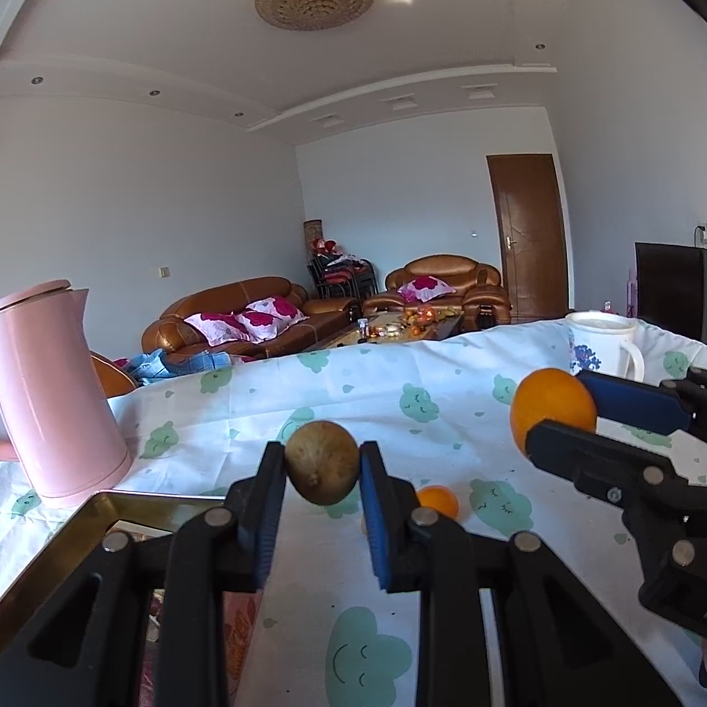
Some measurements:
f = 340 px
**Edge to edge, how wide is the round brown-green kiwi-like fruit? [cm]**
2.4

**Work out how far the orange at (556,395) is from the camera's viewpoint. [cm]**
10.2

**Depth reading at the pink kettle? [cm]**
27.4

**Depth reading at the round brown-green kiwi-like fruit? [cm]**
10.6

**Please compute the straight-line distance between the orange at (556,395) and the round brown-green kiwi-like fruit at (320,453). [cm]**
8.6

